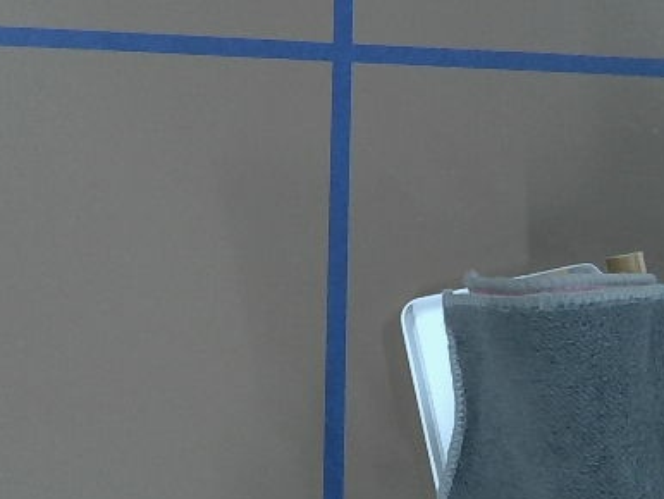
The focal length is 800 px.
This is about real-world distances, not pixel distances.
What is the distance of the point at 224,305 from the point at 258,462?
0.08 meters

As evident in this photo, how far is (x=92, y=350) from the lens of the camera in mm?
386

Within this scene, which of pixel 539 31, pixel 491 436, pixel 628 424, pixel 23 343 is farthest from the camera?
pixel 539 31

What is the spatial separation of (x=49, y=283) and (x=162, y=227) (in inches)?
2.33

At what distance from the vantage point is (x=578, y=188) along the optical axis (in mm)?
406

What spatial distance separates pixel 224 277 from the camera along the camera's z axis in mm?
392

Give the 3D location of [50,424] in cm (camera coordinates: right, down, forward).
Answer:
(-13.2, 8.2, 38.2)

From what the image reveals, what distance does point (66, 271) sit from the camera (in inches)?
15.29

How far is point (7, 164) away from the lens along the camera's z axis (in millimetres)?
391

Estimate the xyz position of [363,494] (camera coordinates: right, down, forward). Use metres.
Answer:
(0.015, 0.118, 0.388)

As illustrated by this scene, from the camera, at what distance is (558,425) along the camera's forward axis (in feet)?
0.88

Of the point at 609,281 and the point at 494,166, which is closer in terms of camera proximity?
the point at 609,281

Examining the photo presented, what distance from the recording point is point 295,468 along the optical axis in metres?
0.39

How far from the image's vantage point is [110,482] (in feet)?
1.25

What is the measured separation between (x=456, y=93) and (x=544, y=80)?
47mm

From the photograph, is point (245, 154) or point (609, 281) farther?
point (245, 154)

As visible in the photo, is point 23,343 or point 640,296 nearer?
point 640,296

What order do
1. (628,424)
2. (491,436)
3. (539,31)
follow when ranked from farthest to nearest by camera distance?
1. (539,31)
2. (491,436)
3. (628,424)

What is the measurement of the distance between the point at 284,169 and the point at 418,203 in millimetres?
69

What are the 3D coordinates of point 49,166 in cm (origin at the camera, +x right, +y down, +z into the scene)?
(-13.7, -4.0, 39.2)

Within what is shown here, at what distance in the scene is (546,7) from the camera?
41.3cm

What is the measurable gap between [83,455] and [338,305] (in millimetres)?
139

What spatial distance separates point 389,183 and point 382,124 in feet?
0.10
